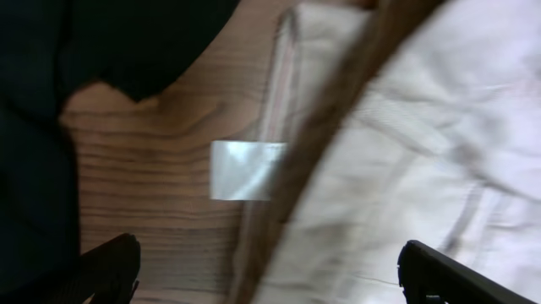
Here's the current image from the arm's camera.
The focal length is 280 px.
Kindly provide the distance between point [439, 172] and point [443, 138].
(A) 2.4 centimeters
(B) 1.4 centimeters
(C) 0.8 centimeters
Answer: (A) 2.4 centimeters
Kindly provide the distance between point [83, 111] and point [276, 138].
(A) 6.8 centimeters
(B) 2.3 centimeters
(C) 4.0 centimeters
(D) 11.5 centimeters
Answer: (D) 11.5 centimeters
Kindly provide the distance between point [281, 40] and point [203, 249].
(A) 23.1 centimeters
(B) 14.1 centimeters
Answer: (B) 14.1 centimeters
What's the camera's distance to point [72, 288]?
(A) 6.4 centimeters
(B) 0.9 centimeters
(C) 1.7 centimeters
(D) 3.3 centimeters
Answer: (A) 6.4 centimeters
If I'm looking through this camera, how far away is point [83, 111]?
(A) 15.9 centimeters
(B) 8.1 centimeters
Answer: (A) 15.9 centimeters
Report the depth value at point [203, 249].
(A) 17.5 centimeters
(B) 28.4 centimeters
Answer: (A) 17.5 centimeters
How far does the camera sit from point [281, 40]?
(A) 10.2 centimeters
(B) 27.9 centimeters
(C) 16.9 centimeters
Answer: (C) 16.9 centimeters
